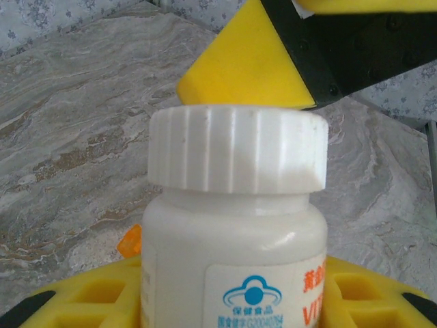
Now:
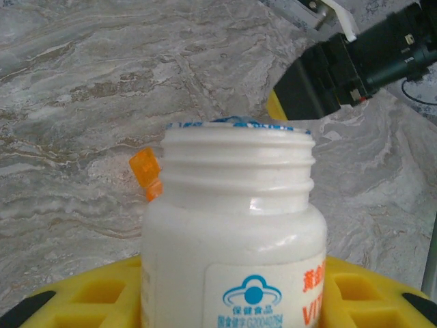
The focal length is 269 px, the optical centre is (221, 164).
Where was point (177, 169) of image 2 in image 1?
moved
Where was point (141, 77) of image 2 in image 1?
[110, 137]
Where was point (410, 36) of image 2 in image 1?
moved
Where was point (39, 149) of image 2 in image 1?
[5, 250]
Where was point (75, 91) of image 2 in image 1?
[39, 169]
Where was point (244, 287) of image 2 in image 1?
moved
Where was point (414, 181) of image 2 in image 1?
[407, 188]
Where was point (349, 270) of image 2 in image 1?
on the gripper
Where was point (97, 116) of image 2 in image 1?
[69, 192]
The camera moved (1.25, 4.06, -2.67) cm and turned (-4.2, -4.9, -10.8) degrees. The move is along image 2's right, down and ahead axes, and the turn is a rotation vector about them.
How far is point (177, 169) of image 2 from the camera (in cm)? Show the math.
Same point in image 1: it moved, so can't triangulate
Estimated depth: about 5.7 cm
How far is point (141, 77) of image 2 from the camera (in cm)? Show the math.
Same point in image 1: (110, 137)
Lens distortion: small
With the camera's turn undone = (110, 137) rotated by (4.2, 4.9, 10.8) degrees = (143, 100)
Shift in y = 100 - 77 = 23 px
Pixels from centre = 100 - 164 = -64 px
Depth = (focal length * move down - pixels from centre * move ahead) / shift = (269 * 4.06 - (-64) * (-2.67)) / 23 = (1092.14 - 170.88) / 23 = 921.26 / 23 = 40.1 cm
